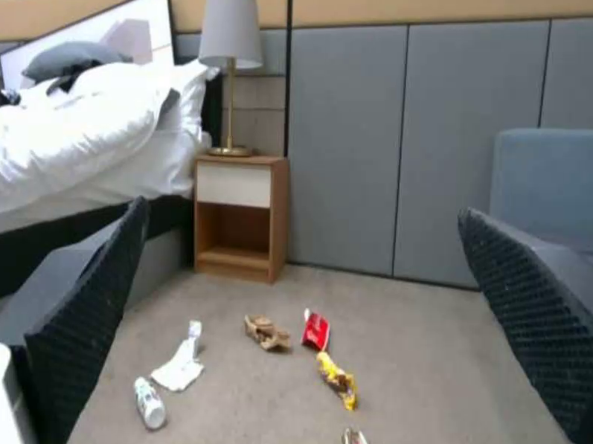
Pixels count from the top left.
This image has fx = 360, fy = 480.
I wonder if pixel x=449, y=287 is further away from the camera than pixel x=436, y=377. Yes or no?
yes

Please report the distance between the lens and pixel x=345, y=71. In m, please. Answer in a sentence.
From where the picture was taken, pixel x=345, y=71 is about 1.72 metres away.

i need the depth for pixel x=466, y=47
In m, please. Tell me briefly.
Pixel x=466, y=47 appears at a camera distance of 1.60 metres.

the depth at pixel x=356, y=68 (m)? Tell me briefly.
Pixel x=356, y=68 has a depth from the camera of 1.71 metres.

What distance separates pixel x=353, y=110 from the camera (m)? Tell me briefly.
Pixel x=353, y=110 is at a depth of 1.73 metres.

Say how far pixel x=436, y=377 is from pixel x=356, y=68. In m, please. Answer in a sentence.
The vector from pixel x=436, y=377 to pixel x=356, y=68 has a length of 1.09 metres.

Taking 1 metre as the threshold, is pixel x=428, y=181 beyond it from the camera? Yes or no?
yes

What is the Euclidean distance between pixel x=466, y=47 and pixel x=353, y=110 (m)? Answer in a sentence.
Pixel x=353, y=110 lies at a distance from pixel x=466, y=47 of about 0.51 metres.

